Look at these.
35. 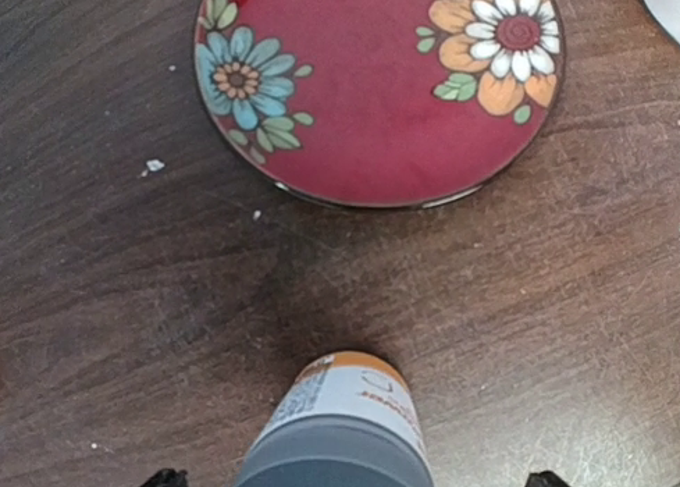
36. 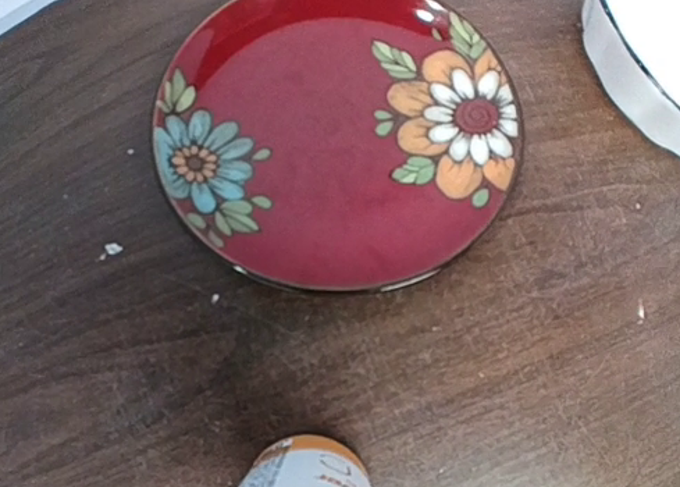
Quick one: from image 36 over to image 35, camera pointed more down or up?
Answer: Down
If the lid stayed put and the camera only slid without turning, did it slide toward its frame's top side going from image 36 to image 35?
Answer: No
